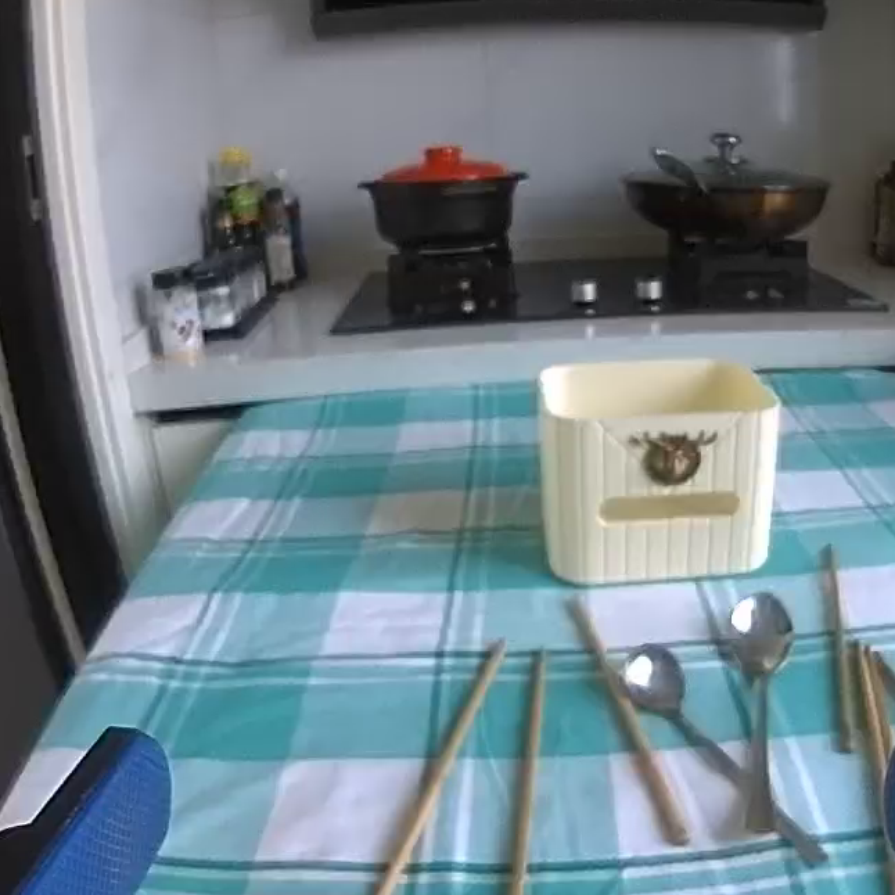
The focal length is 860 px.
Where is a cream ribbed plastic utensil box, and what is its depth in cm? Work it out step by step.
Position in the image: (656, 460)
Endpoints: (540, 476), (774, 464)
Apparent size = √((774 − 540)² + (476 − 464)²) = 234 px
Real size ≈ 16.1 cm
Distance = focal length × real size ÷ apparent size = 860 × 16.1 ÷ 234 = 59.2 cm
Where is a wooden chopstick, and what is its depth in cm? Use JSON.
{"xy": [441, 766], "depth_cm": 43.4}
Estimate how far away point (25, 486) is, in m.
0.951
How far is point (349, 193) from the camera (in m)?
1.444
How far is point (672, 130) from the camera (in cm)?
143.2
